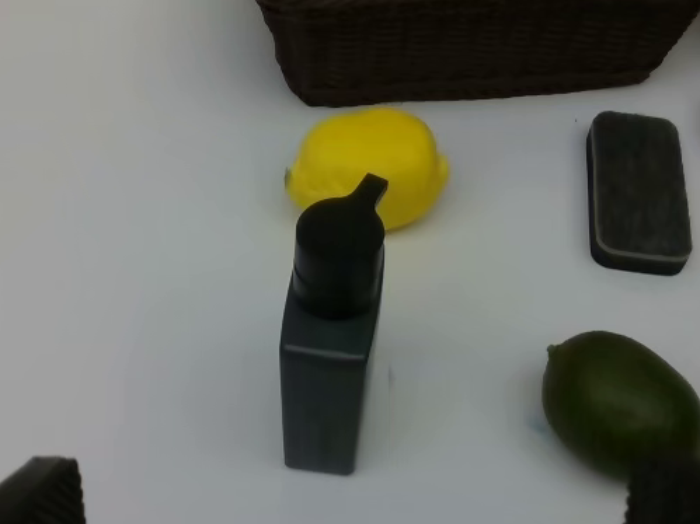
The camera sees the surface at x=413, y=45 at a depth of 50 centimetres.
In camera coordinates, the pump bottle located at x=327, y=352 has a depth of 30 centimetres.
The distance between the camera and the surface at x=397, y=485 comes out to 39 centimetres.
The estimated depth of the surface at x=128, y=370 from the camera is 41 centimetres.
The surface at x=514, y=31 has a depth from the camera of 50 centimetres.
